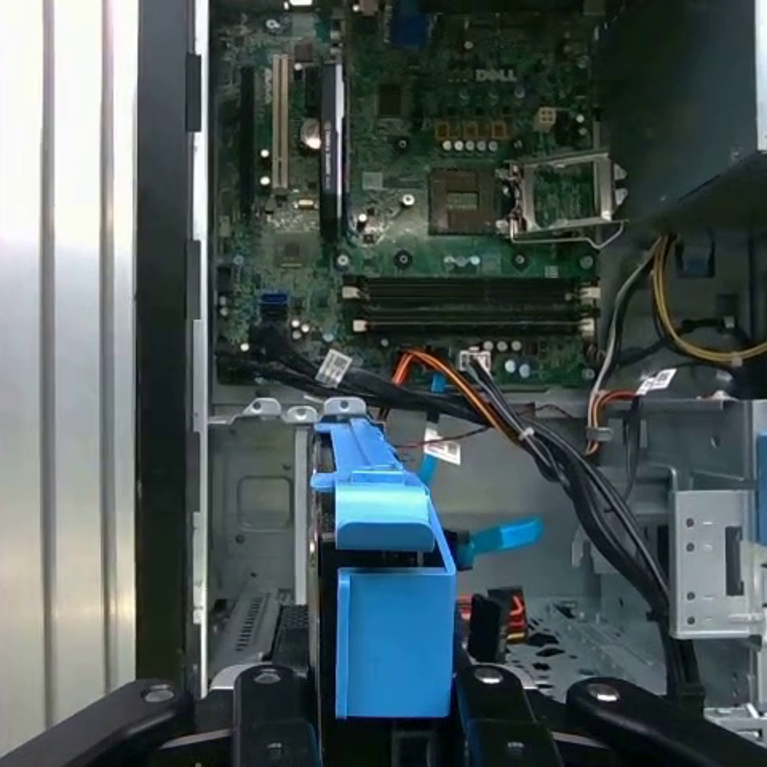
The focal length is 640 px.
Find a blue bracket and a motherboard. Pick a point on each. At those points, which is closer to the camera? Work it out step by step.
Blue bracket: at (395, 611), depth ≈ 10.9 cm
Motherboard: at (413, 187), depth ≈ 40.7 cm
Compare the depths: 10.9 < 40.7
Closer: blue bracket
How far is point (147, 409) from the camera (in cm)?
24.5
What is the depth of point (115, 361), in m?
0.423
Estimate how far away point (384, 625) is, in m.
0.109
